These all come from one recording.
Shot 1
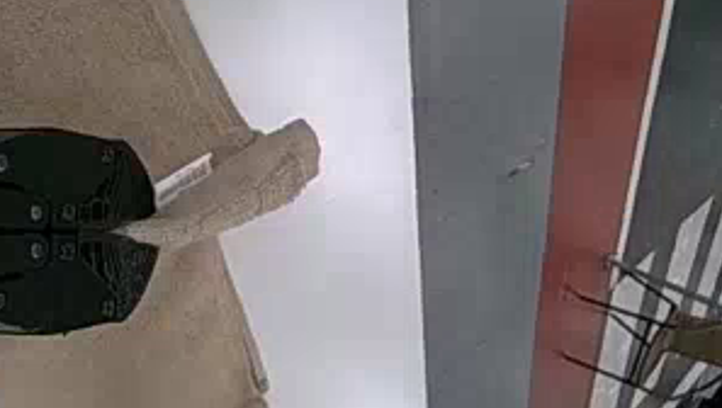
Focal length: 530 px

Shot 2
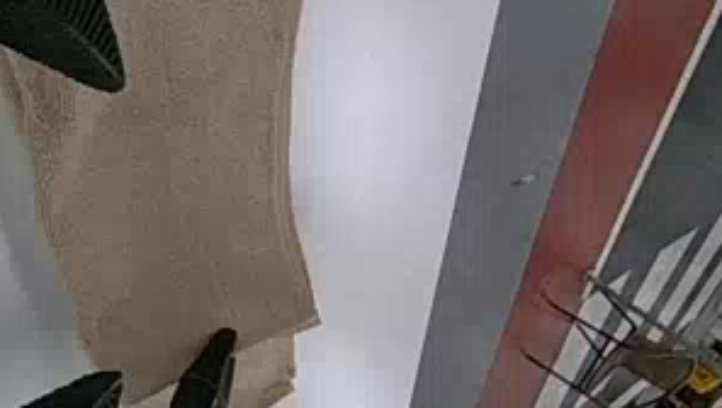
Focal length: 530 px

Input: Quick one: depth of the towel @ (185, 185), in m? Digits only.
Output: 0.347
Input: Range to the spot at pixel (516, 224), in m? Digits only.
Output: 2.495
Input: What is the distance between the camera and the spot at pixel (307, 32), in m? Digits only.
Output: 0.364
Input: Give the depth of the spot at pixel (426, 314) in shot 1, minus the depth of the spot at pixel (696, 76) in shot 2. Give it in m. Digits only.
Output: -0.751
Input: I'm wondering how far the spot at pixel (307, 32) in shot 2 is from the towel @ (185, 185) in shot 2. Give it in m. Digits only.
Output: 0.133
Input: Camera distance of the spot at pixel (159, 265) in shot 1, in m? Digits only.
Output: 0.332
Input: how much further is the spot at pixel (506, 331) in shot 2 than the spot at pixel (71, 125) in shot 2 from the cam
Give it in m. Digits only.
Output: 2.881
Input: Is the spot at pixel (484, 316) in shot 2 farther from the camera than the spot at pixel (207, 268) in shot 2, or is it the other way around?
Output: spot at pixel (484, 316) in shot 2
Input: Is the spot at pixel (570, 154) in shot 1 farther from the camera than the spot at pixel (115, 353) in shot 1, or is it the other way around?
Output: spot at pixel (570, 154) in shot 1
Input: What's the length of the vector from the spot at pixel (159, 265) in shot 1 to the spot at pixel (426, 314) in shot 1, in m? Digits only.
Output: 1.860
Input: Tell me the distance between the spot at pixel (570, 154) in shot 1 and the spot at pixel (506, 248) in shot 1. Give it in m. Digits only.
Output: 0.533
